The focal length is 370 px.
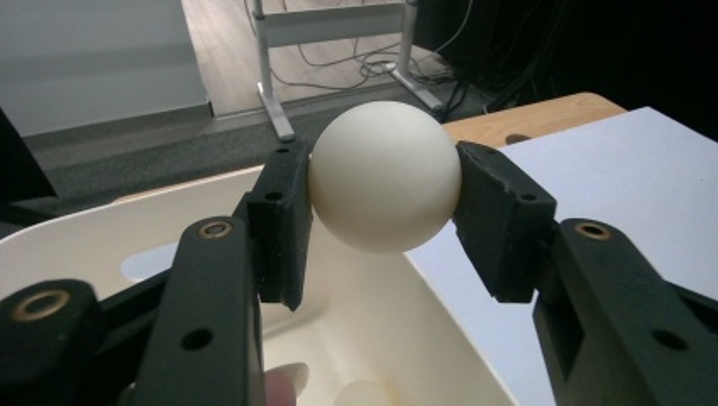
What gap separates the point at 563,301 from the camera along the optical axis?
7.5 cm

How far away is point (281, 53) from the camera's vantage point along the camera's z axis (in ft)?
7.833

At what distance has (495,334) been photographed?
0.302 m

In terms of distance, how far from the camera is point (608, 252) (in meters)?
0.070

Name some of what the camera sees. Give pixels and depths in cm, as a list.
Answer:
- white ball (385, 178): 9.9 cm

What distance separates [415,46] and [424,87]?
386mm

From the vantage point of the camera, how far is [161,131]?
1679 millimetres

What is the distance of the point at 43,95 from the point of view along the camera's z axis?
1.456 metres

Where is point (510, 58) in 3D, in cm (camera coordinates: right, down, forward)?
(73.9, -70.6, 177.8)

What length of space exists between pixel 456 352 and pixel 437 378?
31mm

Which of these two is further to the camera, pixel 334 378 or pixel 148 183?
pixel 148 183

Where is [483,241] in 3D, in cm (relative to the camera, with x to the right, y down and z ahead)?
(3.2, 1.0, 9.4)

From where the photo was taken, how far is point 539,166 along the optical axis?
47.5 cm

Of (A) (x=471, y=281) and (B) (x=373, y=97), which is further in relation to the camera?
(B) (x=373, y=97)

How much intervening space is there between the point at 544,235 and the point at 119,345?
0.287ft

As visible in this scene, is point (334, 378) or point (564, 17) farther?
point (564, 17)

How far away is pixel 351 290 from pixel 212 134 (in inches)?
64.01

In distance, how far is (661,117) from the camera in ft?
1.924
